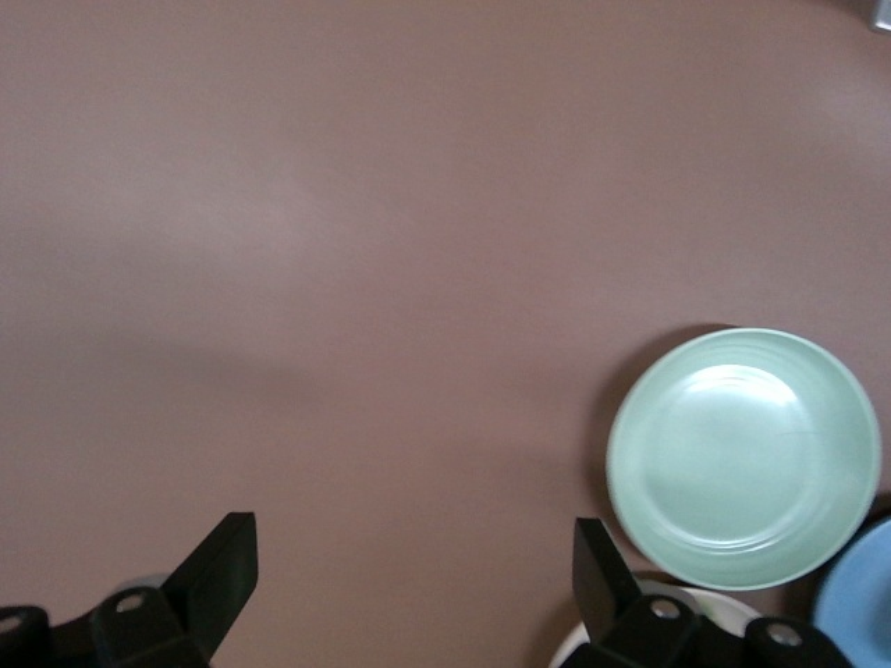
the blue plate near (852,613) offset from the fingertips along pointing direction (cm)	23.6
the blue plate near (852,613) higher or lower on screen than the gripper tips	lower
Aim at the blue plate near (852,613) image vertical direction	down
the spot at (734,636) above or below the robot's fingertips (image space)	below
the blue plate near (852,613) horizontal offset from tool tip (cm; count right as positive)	32.1
